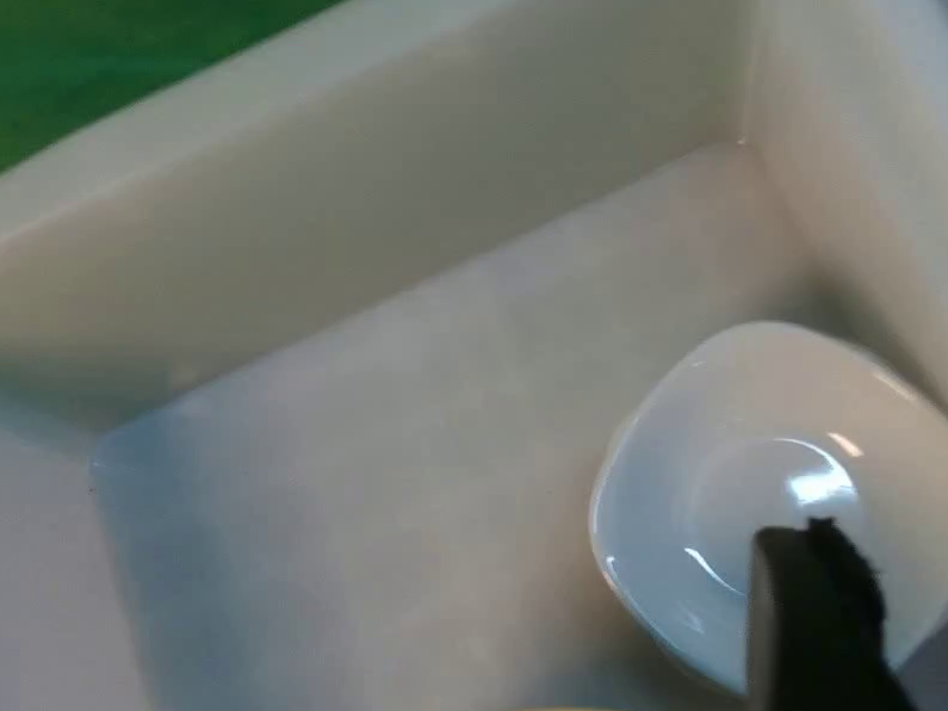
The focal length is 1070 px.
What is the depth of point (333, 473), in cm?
47.8
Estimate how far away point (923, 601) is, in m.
0.375
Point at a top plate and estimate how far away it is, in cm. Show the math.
Location: (725, 467)
Opposite edges: (662, 642), (915, 389)
Size in pixels = sqrt((915 - 662)**2 + (642 - 389)**2) = 358 px
Real size ~ 12.9 cm
Depth = focal length * real size / size in pixels = 1070 * 12.9 / 358 = 38.6 cm
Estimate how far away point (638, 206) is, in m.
0.487
